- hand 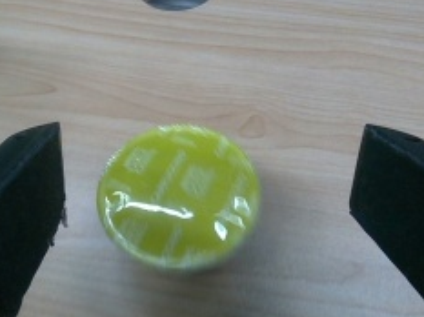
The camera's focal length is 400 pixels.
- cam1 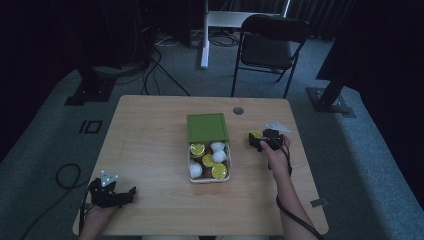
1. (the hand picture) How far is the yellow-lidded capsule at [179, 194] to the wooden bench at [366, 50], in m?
0.155 meters
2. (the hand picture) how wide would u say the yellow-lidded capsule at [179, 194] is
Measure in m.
0.049 meters
